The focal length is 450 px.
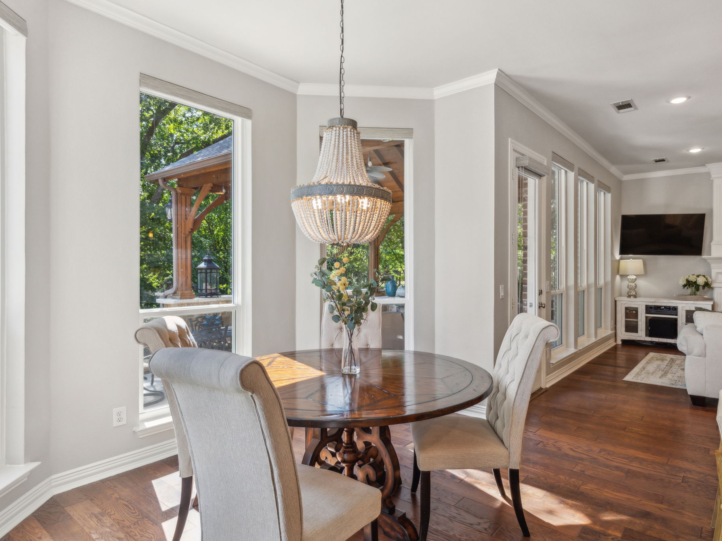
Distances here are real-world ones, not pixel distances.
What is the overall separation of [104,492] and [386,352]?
1.69 metres

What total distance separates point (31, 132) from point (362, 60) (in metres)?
2.12

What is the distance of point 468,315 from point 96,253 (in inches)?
104

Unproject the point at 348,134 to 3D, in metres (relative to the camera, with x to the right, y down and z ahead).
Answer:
(-0.06, -0.67, 2.21)

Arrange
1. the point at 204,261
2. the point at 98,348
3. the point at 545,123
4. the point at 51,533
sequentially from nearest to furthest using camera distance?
the point at 51,533 < the point at 98,348 < the point at 204,261 < the point at 545,123

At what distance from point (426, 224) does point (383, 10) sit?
170 cm

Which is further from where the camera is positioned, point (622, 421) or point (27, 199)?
point (622, 421)

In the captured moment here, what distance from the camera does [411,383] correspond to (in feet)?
6.62

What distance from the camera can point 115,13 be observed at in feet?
8.71

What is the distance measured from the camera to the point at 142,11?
8.87 ft

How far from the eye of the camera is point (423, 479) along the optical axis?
1.93 metres

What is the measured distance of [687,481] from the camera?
2.47 m

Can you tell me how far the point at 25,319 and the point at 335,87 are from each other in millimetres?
2701

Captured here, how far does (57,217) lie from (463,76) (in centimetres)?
295

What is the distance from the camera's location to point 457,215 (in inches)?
147

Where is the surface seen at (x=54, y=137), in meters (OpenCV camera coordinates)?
(-1.62, -0.71, 2.45)

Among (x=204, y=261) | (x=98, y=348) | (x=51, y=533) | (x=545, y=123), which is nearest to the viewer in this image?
(x=51, y=533)

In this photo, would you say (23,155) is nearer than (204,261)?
Yes

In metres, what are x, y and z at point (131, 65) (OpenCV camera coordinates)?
(-1.38, -1.23, 2.76)

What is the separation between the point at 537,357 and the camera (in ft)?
6.42

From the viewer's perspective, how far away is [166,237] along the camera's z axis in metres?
2.99

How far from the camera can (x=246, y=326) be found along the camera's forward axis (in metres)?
3.38
